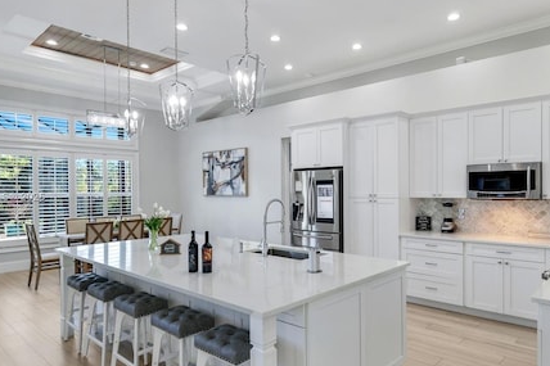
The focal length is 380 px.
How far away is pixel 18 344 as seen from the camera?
355cm

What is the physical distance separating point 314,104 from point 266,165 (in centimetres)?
139

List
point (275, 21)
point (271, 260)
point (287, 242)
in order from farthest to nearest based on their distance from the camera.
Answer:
point (287, 242) > point (275, 21) > point (271, 260)

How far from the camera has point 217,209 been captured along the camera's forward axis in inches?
306

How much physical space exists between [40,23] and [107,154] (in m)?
3.27

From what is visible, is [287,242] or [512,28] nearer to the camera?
[512,28]

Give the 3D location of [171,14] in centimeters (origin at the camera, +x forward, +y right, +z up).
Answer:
(421, -109, 179)

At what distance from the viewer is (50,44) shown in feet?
18.9

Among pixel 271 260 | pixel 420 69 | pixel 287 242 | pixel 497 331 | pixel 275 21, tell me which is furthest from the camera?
pixel 287 242

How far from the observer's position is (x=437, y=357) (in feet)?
10.2

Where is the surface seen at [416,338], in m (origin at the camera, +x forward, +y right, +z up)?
(3.52, 1.35, -1.48)

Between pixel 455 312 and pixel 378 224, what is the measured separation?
4.38 ft

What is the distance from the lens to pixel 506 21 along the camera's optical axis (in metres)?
4.22

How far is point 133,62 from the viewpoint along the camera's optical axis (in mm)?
6352

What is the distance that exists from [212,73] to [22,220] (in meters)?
4.11

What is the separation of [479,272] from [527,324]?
642 mm

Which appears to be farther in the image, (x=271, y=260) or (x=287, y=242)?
(x=287, y=242)

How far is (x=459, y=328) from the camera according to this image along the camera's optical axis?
3741 mm

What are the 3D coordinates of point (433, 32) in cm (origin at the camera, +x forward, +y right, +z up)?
(454, 190, 178)

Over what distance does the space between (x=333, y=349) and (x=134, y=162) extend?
6.95m

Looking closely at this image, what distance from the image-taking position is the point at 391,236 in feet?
15.2

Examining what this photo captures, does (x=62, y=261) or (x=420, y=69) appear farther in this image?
(x=420, y=69)

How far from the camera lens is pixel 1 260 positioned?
6.53 meters
